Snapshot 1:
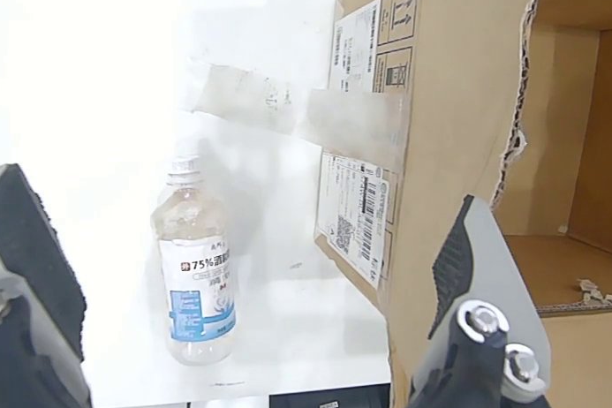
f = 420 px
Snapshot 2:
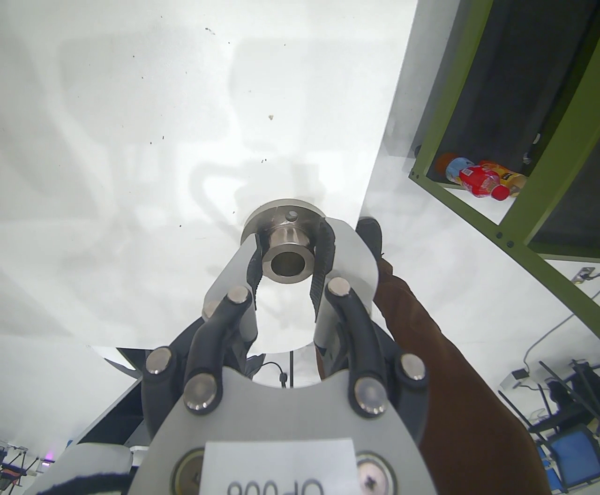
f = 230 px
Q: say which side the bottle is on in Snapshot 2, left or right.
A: Right
